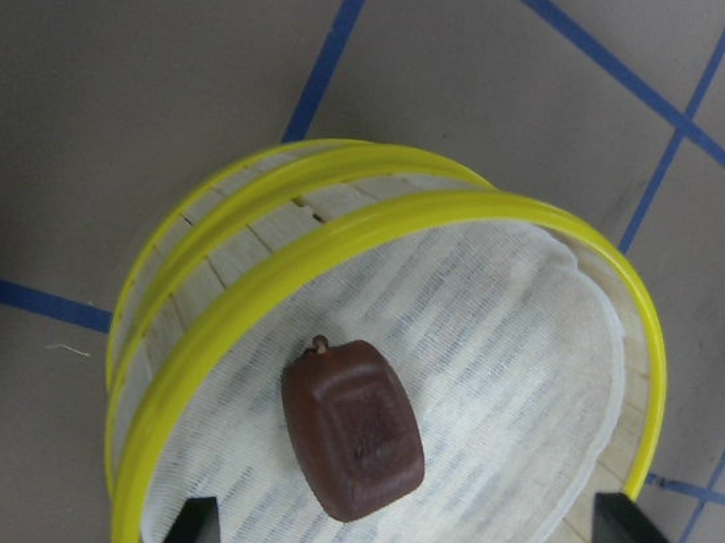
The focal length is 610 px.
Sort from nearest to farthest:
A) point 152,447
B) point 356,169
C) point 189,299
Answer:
point 152,447
point 189,299
point 356,169

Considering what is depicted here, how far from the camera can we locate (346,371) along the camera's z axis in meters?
0.207

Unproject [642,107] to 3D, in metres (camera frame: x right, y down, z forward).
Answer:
(0.177, -0.103, 0.389)

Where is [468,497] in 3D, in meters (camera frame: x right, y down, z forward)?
(0.050, 0.106, 0.283)

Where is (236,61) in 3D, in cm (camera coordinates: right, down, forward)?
(-5.6, -9.4, 27.5)

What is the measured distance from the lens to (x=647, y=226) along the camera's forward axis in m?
0.418

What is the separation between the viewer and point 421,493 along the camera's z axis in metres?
0.272

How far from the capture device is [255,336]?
8.19 inches

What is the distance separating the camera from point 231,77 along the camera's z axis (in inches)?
10.86

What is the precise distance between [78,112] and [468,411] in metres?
0.208

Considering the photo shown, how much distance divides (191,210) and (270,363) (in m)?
0.083

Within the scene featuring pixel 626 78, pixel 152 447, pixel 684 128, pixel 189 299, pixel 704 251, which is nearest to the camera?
pixel 152 447

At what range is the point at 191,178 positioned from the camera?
0.279 metres

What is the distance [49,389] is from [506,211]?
21.7 cm

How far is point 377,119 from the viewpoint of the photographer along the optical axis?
1.023 ft

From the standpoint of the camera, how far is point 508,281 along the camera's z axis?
24.8cm

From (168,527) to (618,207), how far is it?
330mm

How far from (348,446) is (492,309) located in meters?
0.086

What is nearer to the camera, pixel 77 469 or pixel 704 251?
pixel 77 469

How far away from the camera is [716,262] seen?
46.1 cm

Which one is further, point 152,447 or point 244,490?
point 244,490

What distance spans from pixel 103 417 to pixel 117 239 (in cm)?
8.7

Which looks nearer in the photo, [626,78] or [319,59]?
[319,59]
